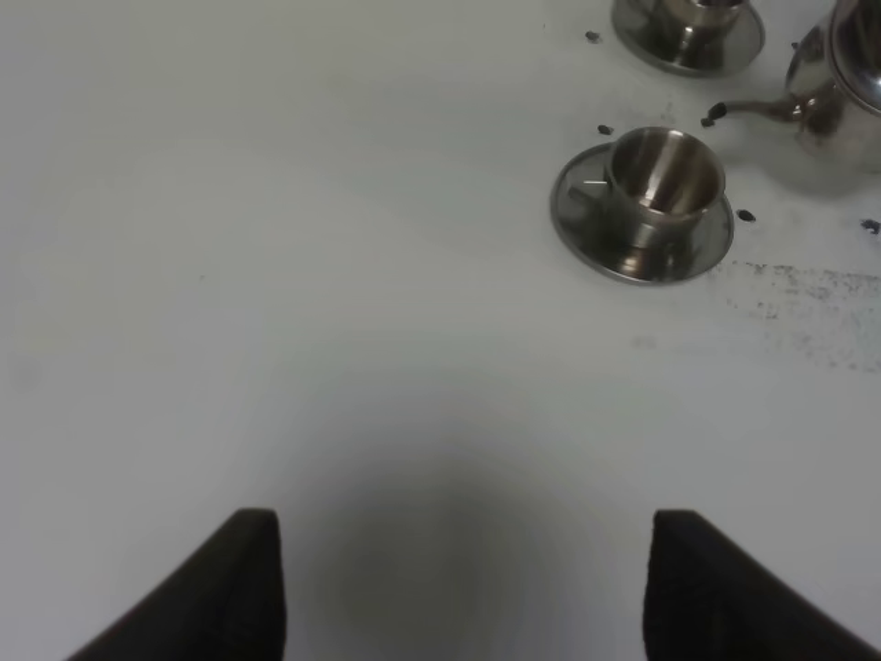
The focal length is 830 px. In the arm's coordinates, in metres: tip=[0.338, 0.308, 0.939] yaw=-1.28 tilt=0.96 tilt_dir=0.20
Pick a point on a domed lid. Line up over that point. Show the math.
Domed lid: pixel (855, 30)
Spot straight below the gripper: below the picture
Error right in the picture ≈ 0.190 m
Error up in the picture ≈ 0.264 m
Picture right, in the arm's axes = (cos(yaw), sin(yaw)) = (cos(-1.28), sin(-1.28)) = (0.287, -0.958)
Picture up, in the arm's axes = (-sin(yaw), cos(yaw)) = (0.958, 0.287)
Move = error right × picture right + error up × picture up = 0.190 × (0.287, -0.958) + 0.264 × (0.958, 0.287) = (0.307, -0.106) m
Goal = tip + move = (0.338, 0.308) + (0.307, -0.106) = (0.645, 0.202) m
Length of the move = √(0.307² + (-0.106)²) = 0.325 m
Lined up before moving (within 0.02 m)? 0.325 ≥ 0.02, so no
